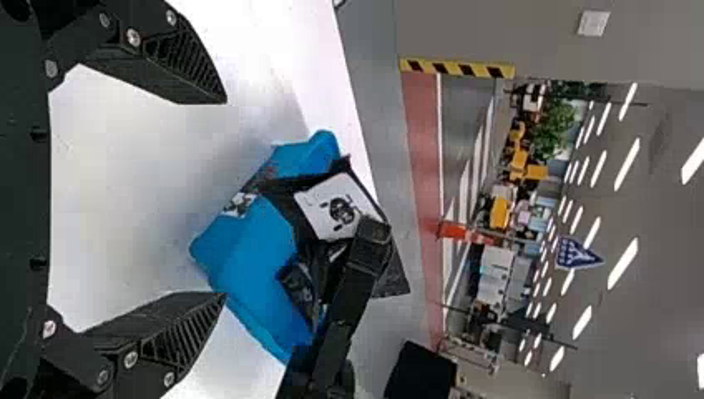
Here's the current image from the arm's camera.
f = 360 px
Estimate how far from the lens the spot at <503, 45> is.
7.2 feet
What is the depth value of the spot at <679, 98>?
16.1 feet
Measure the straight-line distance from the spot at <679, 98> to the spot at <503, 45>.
14.8 feet
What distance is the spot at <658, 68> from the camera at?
6.3 feet
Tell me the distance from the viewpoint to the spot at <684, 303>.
12.0 feet
